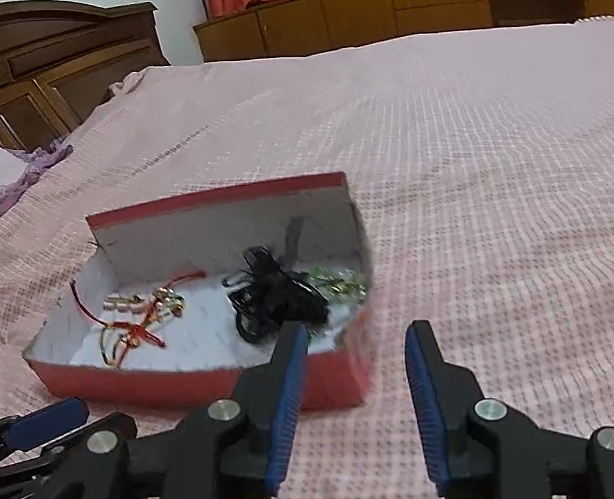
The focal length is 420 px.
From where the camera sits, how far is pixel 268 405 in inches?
3.35

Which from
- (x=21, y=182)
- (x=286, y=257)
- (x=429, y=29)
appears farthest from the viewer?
(x=429, y=29)

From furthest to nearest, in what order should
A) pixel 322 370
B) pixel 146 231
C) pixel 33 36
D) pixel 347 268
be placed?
pixel 33 36, pixel 146 231, pixel 347 268, pixel 322 370

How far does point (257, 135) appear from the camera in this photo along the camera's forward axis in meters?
0.676

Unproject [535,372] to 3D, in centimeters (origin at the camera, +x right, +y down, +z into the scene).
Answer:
(12.9, 7.3, 20.4)

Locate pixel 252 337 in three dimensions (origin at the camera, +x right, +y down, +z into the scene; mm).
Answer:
(-41, 64, 296)

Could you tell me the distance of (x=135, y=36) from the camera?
1.544 metres

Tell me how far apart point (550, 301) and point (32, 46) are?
1.516 m

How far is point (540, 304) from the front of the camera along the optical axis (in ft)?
0.784

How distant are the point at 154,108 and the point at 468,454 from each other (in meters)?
1.121

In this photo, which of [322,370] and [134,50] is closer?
[322,370]

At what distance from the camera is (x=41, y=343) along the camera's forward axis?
298 mm

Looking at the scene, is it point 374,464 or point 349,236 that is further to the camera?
point 349,236

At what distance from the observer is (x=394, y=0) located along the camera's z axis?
1.803 meters

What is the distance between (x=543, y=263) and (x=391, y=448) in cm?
17.1

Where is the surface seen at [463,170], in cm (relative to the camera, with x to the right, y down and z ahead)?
(16.2, -8.2, 40.4)

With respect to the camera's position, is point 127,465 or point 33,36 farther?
point 33,36

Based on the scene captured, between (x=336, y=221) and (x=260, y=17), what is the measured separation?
2.097m

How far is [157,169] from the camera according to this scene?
0.693 m

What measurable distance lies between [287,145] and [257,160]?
0.054 m

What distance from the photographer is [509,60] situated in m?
0.706

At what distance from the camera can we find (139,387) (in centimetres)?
24.1

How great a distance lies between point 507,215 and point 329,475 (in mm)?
257
